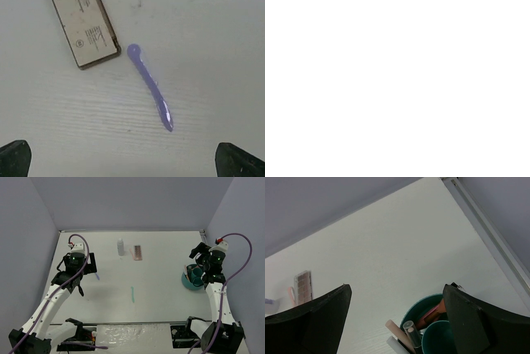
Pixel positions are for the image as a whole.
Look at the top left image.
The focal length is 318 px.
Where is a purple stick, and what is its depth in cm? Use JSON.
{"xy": [150, 86], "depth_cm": 35.3}
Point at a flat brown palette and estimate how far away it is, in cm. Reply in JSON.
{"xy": [79, 10], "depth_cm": 35.2}
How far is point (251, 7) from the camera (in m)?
0.363
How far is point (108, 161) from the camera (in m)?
0.344
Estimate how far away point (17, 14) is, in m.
0.364
